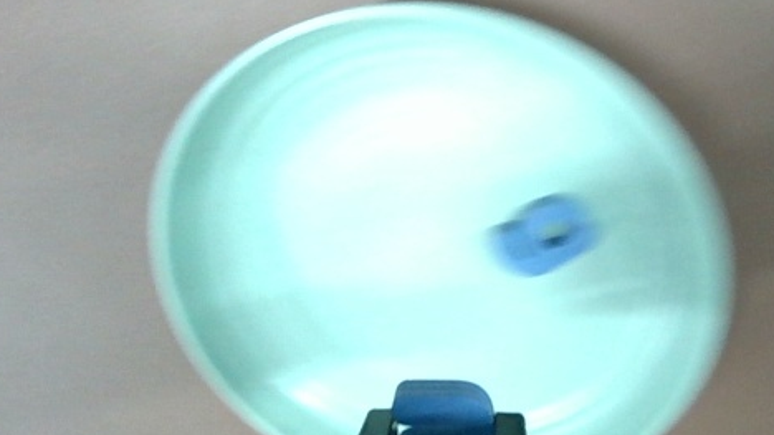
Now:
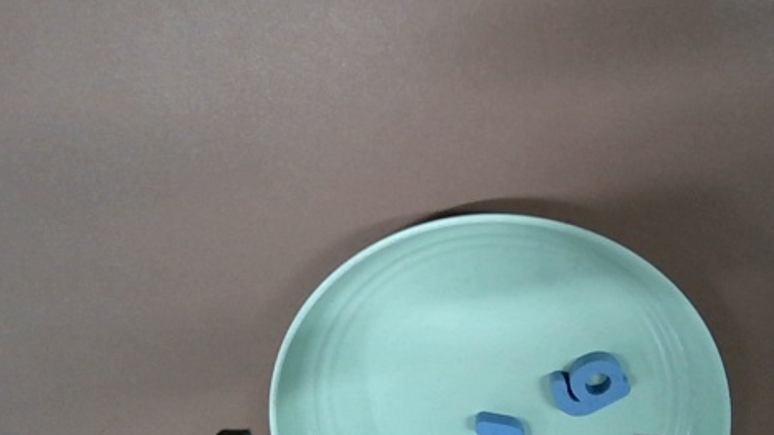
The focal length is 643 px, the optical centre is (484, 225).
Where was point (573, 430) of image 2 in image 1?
[533, 296]
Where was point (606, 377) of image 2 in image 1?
[565, 229]
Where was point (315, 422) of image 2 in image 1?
[231, 293]
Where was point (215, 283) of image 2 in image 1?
[99, 137]
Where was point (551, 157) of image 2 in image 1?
out of view
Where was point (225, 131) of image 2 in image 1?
out of view
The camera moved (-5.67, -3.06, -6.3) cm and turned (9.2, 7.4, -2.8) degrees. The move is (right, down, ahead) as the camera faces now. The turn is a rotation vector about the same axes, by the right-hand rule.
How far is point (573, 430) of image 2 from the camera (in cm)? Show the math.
In image 1: (533, 296)
Lens distortion: small
With the camera's turn undone = (533, 296) rotated by (-9.2, -7.4, 2.8) degrees = (444, 404)
Disparity in x = 444 − 573 = -129 px
Pixels from centre = 444 − 484 = -40 px
Depth = (focal length × move right − pixels from centre × move ahead) / disparity = (643 × (-5.67) − (-40) × (-6.3)) / (-129) = (-3645.81 − 252) / (-129) = -3897.81 / (-129) = 30.2 cm
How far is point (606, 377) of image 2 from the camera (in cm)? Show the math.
In image 1: (565, 229)
Lens distortion: small
With the camera's turn undone = (565, 229) rotated by (-9.2, -7.4, 2.8) degrees = (479, 335)
Disparity in x = 479 − 606 = -127 px
Pixels from centre = 479 − 484 = -5 px
Depth = (focal length × move right − pixels from centre × move ahead) / disparity = (643 × (-5.67) − (-5) × (-6.3)) / (-127) = (-3645.81 − 31.5) / (-127) = -3677.31 / (-127) = 29.0 cm
